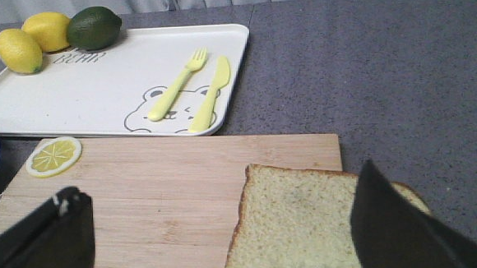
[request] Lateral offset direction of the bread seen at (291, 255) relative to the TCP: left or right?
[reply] I'd say right.
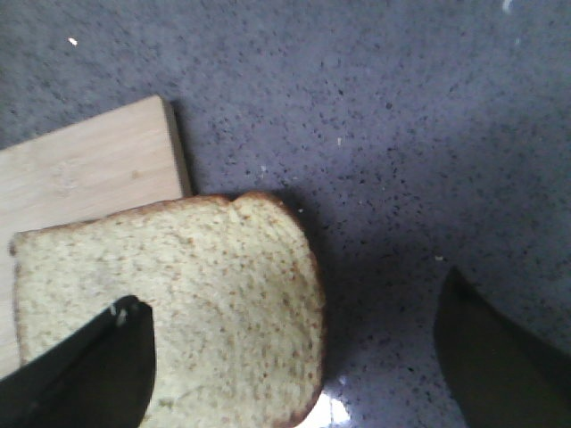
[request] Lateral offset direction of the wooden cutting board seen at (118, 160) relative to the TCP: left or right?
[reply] I'd say left.
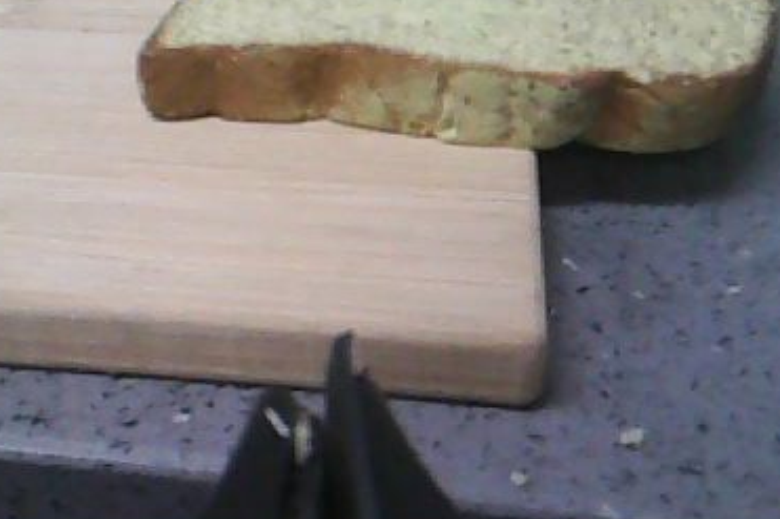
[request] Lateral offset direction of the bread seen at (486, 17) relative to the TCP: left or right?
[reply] I'd say right.
